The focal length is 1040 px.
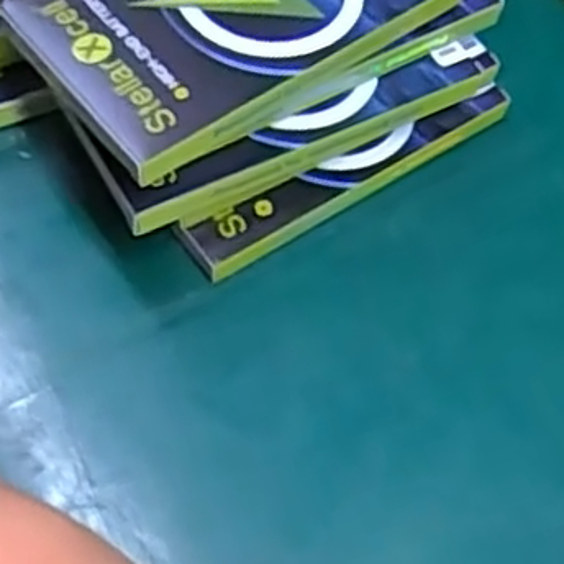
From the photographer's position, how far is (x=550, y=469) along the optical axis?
328 mm

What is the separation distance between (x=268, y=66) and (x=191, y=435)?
116mm

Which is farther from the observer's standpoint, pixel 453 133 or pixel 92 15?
pixel 453 133

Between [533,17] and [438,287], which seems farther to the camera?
[533,17]

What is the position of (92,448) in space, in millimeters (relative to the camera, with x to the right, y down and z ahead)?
(-58, 51, 320)

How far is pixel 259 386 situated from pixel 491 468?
0.076 m

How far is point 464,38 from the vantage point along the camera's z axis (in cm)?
36.8

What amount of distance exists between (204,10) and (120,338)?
10.9cm

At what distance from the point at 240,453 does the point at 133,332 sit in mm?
54

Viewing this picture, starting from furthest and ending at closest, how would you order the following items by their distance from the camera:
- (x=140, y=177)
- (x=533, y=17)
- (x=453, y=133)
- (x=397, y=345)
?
(x=533, y=17), (x=453, y=133), (x=397, y=345), (x=140, y=177)

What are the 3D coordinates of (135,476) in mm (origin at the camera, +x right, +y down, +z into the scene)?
(-44, 58, 317)

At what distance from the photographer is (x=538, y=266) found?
36.4 cm

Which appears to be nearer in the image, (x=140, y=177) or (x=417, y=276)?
(x=140, y=177)

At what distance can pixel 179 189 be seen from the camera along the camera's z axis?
32.5 centimetres

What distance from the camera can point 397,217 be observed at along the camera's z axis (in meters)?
0.370

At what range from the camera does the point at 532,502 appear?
32.2cm

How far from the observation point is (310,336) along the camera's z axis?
341 mm

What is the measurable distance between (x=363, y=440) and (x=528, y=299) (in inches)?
3.14

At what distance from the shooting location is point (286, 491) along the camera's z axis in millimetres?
317

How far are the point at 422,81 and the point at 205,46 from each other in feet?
0.269

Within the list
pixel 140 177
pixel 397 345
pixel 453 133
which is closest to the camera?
pixel 140 177

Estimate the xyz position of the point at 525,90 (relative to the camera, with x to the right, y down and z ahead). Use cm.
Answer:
(9.4, -7.3, 39.7)

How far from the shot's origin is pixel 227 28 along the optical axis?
32.7 cm
